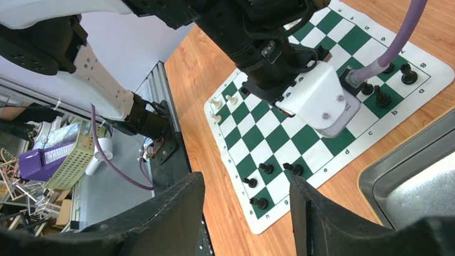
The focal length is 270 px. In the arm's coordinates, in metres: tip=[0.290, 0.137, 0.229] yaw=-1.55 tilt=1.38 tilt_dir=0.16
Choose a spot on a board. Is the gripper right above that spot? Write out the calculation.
Board: pixel (260, 136)
Where the gripper would land: (363, 228)
Offset right in the image: about -0.148 m
Offset up in the image: about 0.169 m
Image right, in the arm's axes = (cos(yaw), sin(yaw)) = (cos(-1.55), sin(-1.55)) = (0.021, -1.000)
Image up, in the arm's axes = (-sin(yaw), cos(yaw)) = (1.000, 0.021)
Move = offset right * image right + offset up * image up = -0.148 * (0.021, -1.000) + 0.169 * (1.000, 0.021) = (0.166, 0.152) m
New position = tip + move = (0.290, 0.137) + (0.166, 0.152) = (0.456, 0.289) m
Length of the move = sqrt(0.166^2 + 0.152^2) = 0.225 m
Lined up (within 0.02 m)? 0.225 >= 0.02, so no
